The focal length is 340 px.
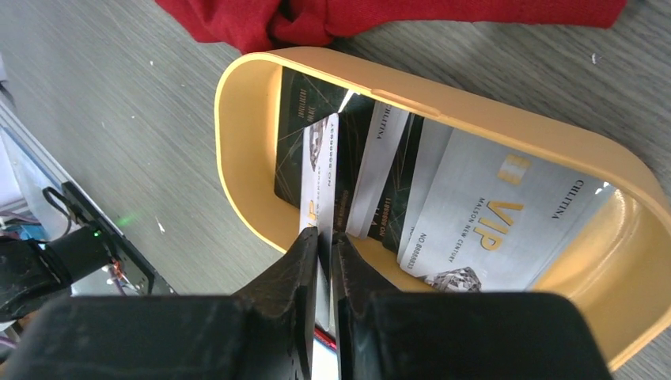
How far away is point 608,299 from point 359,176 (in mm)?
113

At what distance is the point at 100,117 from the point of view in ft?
1.136

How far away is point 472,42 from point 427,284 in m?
0.115

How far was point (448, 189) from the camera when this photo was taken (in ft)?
0.492

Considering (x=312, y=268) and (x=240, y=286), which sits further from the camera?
(x=240, y=286)

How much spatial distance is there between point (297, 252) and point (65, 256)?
1.505 feet

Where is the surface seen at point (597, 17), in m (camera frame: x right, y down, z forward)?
(0.081, -0.054, 0.103)

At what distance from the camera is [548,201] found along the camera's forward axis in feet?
0.423

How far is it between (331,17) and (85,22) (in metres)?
0.259

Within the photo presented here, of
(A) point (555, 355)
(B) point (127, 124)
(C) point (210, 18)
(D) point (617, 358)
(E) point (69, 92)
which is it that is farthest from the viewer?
(E) point (69, 92)

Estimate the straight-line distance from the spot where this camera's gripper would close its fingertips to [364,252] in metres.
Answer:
0.043

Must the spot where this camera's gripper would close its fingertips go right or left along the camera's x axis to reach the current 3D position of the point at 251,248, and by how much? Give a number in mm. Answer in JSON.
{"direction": "left", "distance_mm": 65}

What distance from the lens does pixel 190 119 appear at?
0.260m

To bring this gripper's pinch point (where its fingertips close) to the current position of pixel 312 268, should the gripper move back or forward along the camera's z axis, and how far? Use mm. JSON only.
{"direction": "back", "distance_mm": 49}

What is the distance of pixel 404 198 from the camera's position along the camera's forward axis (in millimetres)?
166

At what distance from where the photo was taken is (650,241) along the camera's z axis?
0.374 ft

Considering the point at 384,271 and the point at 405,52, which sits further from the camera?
the point at 384,271

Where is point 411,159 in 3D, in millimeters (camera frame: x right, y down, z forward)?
(36, -16, 156)

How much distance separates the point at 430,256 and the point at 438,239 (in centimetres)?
1.2

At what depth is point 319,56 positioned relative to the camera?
14.3cm

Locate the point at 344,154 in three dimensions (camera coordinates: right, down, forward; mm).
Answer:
(7, -20, 172)

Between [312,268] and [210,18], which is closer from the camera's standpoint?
[312,268]

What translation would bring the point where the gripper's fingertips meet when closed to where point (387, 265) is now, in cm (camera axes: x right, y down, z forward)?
(3.3, 2.0, 3.3)

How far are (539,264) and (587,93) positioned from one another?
2.69 inches

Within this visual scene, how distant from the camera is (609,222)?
0.124 metres

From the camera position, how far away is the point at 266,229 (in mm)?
196

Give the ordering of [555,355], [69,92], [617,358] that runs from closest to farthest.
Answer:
1. [555,355]
2. [617,358]
3. [69,92]
